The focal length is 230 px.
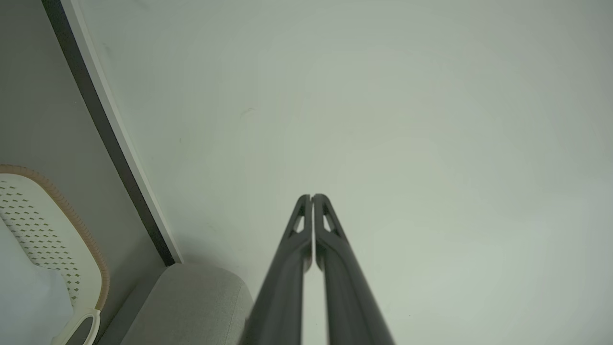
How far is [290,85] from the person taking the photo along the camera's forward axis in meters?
0.51

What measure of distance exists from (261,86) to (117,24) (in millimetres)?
305

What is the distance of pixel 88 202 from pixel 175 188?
0.20 m

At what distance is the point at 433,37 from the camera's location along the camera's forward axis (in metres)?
0.45

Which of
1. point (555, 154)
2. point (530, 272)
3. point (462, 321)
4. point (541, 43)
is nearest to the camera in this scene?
point (541, 43)

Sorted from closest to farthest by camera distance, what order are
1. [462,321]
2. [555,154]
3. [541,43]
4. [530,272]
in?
[541,43], [555,154], [530,272], [462,321]

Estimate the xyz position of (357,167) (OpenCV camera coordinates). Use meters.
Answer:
(0.134, -0.039, 0.614)

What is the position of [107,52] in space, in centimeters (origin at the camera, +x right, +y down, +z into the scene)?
(-41.8, -27.5, 47.3)

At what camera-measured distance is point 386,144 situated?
577 mm

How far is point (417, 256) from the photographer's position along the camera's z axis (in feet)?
2.58

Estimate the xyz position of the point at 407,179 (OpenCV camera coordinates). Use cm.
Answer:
(27.5, -0.9, 62.9)

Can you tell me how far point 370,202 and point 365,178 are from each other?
8.6 cm

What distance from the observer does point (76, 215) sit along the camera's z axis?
1.156 feet

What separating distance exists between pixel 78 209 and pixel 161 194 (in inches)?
7.54

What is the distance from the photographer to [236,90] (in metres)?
0.51

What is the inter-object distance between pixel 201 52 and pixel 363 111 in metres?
0.36

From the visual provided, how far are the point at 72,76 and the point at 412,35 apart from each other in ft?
2.39

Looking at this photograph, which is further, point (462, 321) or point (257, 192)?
point (462, 321)

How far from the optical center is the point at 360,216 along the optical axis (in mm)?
704

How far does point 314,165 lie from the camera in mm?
613

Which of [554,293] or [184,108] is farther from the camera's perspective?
[554,293]

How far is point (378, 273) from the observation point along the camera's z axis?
844 mm

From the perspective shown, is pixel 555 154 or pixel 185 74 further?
pixel 555 154
